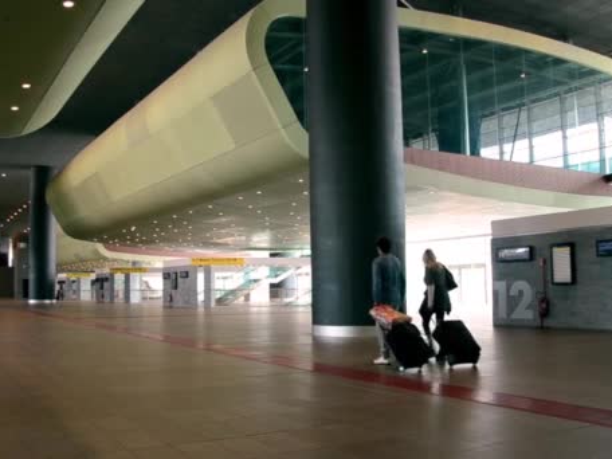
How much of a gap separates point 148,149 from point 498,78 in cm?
1535

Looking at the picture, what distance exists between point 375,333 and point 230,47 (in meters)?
11.1

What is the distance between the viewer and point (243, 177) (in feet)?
83.9

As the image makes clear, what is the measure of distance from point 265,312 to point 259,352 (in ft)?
64.5

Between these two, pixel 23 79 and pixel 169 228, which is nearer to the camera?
pixel 23 79

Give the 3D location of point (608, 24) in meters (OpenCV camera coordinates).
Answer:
(15.62, -10.58, 35.96)

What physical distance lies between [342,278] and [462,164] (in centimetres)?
1349

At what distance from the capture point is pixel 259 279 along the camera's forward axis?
5021 cm

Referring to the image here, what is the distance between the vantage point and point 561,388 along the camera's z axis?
7.20 metres

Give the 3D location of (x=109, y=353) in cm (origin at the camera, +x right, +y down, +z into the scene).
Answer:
(-339, 214, 1164)

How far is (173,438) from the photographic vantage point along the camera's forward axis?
16.6 ft

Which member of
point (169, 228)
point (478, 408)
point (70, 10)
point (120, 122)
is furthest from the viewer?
point (169, 228)

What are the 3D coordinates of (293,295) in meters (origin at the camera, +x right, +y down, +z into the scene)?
(-0.93, 4.80, 49.32)

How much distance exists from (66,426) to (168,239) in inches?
1967

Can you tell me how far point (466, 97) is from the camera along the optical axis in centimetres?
2746

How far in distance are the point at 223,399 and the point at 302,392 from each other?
89 centimetres

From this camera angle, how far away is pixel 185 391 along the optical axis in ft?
24.0

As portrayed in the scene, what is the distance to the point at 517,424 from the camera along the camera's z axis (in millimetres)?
5504

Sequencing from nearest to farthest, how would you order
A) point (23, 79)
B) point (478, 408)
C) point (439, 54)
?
point (478, 408) → point (23, 79) → point (439, 54)

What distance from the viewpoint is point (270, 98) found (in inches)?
821

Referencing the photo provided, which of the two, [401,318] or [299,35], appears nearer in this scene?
[401,318]

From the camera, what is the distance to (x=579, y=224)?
53.7ft

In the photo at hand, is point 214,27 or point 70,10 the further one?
point 214,27
